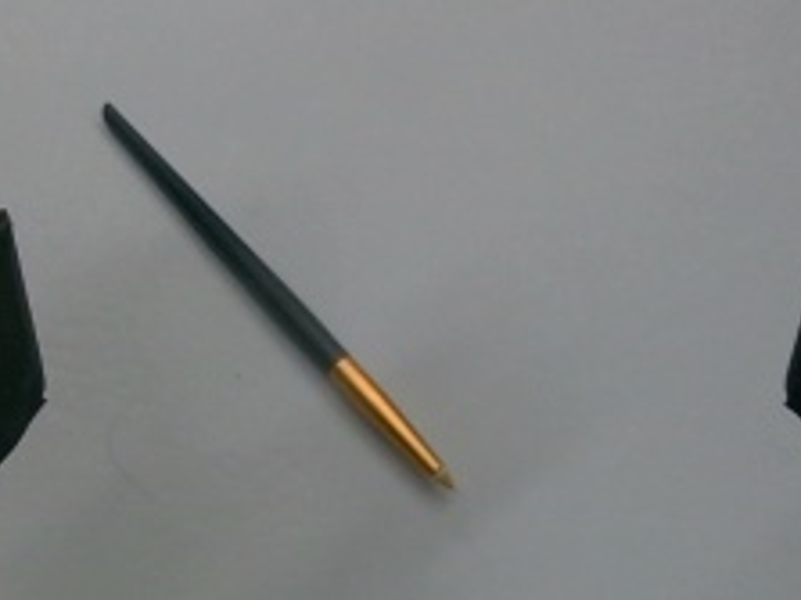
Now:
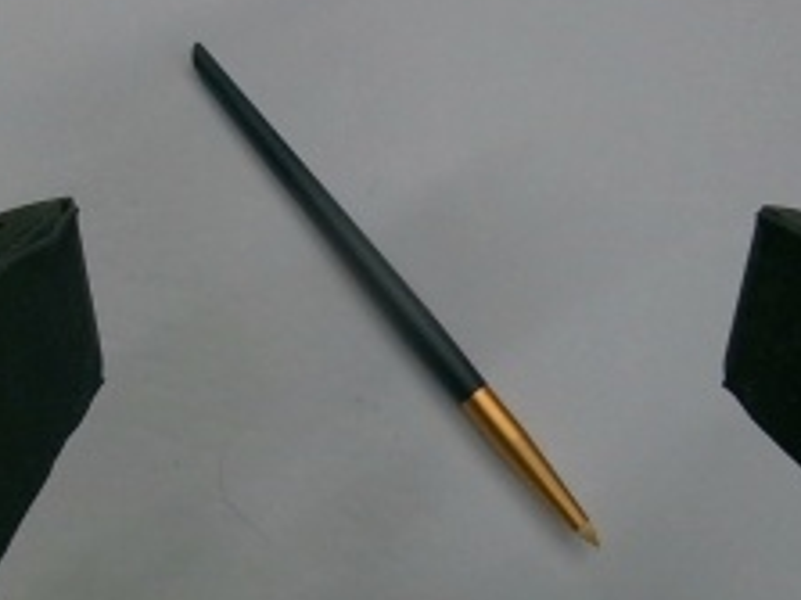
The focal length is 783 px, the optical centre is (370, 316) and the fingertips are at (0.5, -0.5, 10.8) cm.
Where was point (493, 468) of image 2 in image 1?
[359, 429]
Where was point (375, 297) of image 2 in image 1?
[255, 295]
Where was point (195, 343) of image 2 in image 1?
[92, 333]
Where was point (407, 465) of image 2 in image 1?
[280, 429]
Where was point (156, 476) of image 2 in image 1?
[48, 443]
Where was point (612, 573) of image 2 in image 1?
[470, 516]
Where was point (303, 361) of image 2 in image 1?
[189, 346]
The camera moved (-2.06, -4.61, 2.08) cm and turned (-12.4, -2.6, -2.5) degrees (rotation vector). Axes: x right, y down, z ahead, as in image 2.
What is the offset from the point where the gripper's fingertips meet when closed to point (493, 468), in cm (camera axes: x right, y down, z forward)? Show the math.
Match in image 1: (359, 429)
Lens distortion: small
Without the rotation = (359, 429) rotated by (12.4, 2.6, 2.5) degrees = (393, 259)
Disparity in y = 259 - 468 = -209 px
Pixels from centre = 259 - 316 = -57 px
Depth = (focal length × move down - pixels from centre × move ahead) / disparity = (783 × (-4.61) - (-57) × 2.08) / (-209) = (-3609.63 - (-118.56)) / (-209) = -3491.07 / (-209) = 16.7 cm
Right of the camera = (x - centre x) × depth / focal length = (493 - 370) × 16.7 / 783 = 2.6 cm
Down from the camera = (y - centre y) × depth / focal length = (468 - 316) × 16.7 / 783 = 3.2 cm
Offset = (right, down, depth) - fingertips = (2.6, 3.2, 16.7) - (0.5, -0.5, 10.8) = (2.1, 3.7, 5.9) cm
Between the fingers? no
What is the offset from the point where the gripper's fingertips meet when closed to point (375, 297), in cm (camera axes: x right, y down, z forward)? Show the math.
Match in image 1: (255, 295)
Lens distortion: small
Without the rotation = (255, 295) rotated by (12.4, 2.6, 2.5) degrees = (293, 118)
Disparity in y = 118 - 297 = -179 px
Pixels from centre = 118 - 316 = -198 px
Depth = (focal length × move down - pixels from centre × move ahead) / disparity = (783 × (-4.61) - (-198) × 2.08) / (-179) = (-3609.63 - (-411.84)) / (-179) = -3197.79 / (-179) = 17.9 cm
Right of the camera = (x - centre x) × depth / focal length = (375 - 370) × 17.9 / 783 = 0.1 cm
Down from the camera = (y - centre y) × depth / focal length = (297 - 316) × 17.9 / 783 = -0.4 cm
Offset = (right, down, depth) - fingertips = (0.1, -0.4, 17.9) - (0.5, -0.5, 10.8) = (-0.4, 0.1, 7.1) cm
Between the fingers? no
